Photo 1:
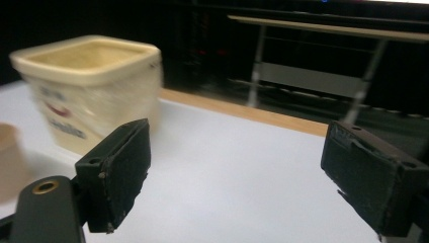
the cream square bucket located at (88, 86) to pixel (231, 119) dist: 28 cm
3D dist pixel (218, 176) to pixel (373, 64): 150 cm
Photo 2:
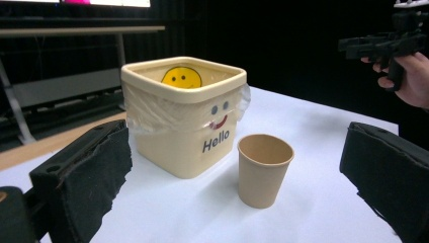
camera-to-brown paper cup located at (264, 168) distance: 26 cm
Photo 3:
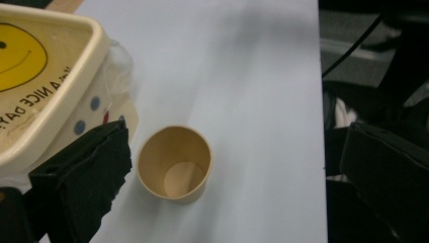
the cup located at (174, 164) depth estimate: 29 cm
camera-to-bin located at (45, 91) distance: 29 cm
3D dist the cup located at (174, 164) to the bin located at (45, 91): 20 cm
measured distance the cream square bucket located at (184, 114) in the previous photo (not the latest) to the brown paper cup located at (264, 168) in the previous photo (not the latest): 12 cm
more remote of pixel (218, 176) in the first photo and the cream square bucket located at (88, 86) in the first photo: pixel (218, 176) in the first photo
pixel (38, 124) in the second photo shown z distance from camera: 158 cm
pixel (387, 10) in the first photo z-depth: 132 cm
